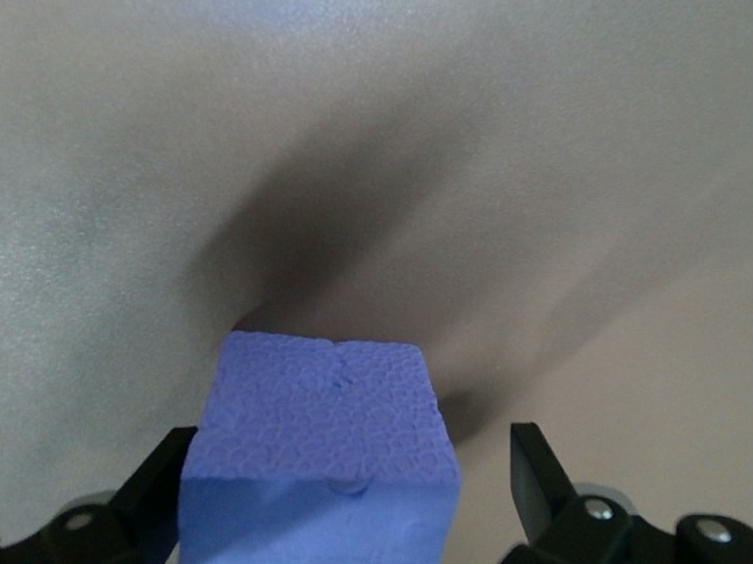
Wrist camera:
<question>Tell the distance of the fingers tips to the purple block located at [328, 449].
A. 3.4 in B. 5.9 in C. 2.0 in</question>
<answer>C.</answer>
